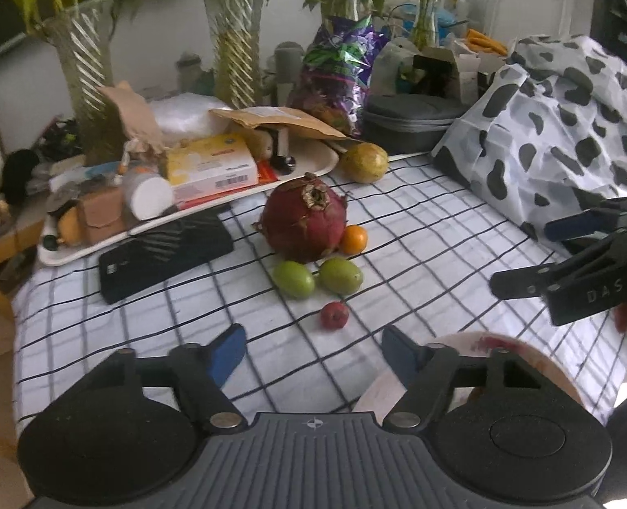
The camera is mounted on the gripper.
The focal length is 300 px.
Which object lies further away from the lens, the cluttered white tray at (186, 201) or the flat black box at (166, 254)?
cluttered white tray
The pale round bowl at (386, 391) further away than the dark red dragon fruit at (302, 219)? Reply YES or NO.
NO
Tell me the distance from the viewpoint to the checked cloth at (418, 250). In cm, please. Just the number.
30.5
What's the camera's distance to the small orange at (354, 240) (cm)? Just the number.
28.5
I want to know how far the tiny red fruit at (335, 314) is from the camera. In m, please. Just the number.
0.231
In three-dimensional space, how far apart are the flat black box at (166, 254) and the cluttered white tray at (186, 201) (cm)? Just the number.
8.4
